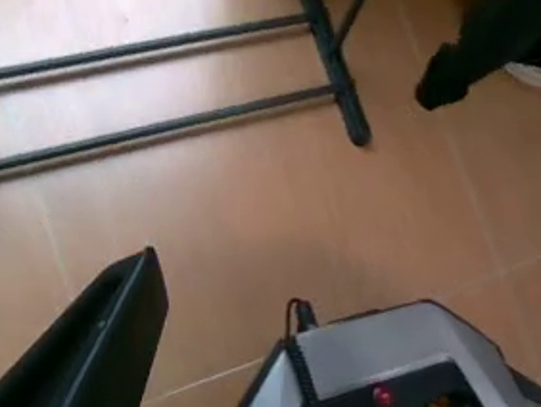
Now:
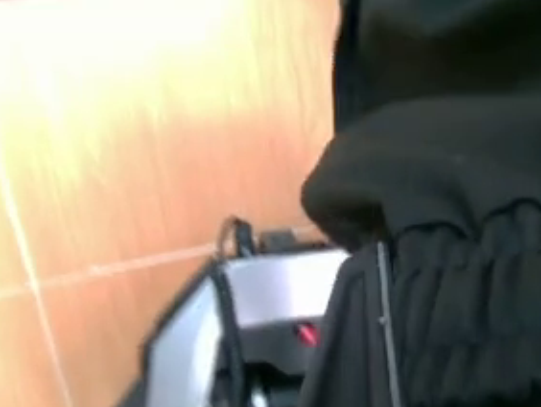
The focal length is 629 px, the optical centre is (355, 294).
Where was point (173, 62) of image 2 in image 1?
[216, 200]
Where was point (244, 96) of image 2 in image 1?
[280, 219]
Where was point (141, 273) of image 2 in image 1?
[209, 389]
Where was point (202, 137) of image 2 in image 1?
[248, 258]
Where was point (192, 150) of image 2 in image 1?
[242, 270]
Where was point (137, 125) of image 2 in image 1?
[191, 256]
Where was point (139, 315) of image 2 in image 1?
out of view
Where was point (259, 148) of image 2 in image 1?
[300, 260]
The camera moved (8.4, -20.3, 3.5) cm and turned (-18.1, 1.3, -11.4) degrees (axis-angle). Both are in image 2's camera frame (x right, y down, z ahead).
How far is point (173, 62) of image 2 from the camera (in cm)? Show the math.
In image 1: (216, 200)
Lens distortion: small
Without the rotation = (216, 200) rotated by (18.1, -1.3, 11.4) degrees = (230, -53)
Parallax in y = -53 - 62 = -115 px
Pixels from centre = -53 - 294 = -347 px
Depth = (focal length · move down - pixels from centre · move ahead) / parallax = (629 · (-20.3) - (-347) · 3.5) / (-115) = (-12768.7 - (-1214.5)) / (-115) = -11554.2 / (-115) = 100.5 cm
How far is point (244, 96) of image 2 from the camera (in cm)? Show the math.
In image 1: (280, 219)
Lens distortion: small
Without the rotation = (280, 219) rotated by (18.1, -1.3, 11.4) degrees = (297, -14)
Parallax in y = -14 - 96 = -110 px
Pixels from centre = -14 - 294 = -308 px
Depth = (focal length · move down - pixels from centre · move ahead) / parallax = (629 · (-20.3) - (-308) · 3.5) / (-110) = (-12768.7 - (-1078)) / (-110) = -11690.7 / (-110) = 106.3 cm
